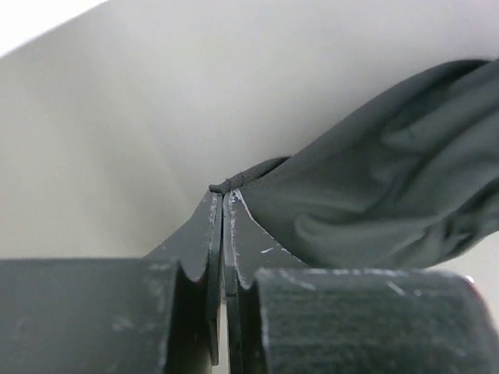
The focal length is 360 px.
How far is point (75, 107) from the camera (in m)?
0.51
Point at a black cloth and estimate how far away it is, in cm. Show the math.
Position in the image: (407, 182)
Edges: (359, 108), (446, 259)
Size in pixels = sqrt((446 - 359)^2 + (259 - 108)^2) = 174 px
Actual size ≈ 20.5 cm
Depth = focal length * actual size / size in pixels = 360 * 20.5 / 174 = 42.4 cm
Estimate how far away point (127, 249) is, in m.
0.46
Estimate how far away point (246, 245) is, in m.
0.09
